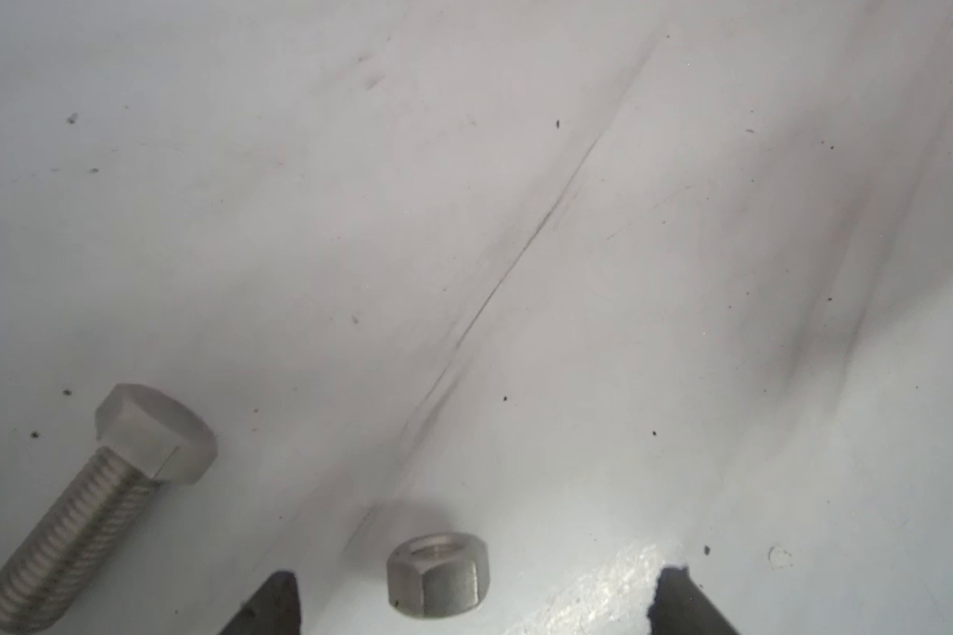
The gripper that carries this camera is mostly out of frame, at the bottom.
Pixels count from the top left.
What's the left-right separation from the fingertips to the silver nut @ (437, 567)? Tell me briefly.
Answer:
For the silver nut @ (437, 567): 0.9 cm left.
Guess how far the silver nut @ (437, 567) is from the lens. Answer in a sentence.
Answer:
The depth is 12.7 cm.
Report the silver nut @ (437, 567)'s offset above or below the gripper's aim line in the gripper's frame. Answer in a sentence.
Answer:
You'd move 2.3 cm down.
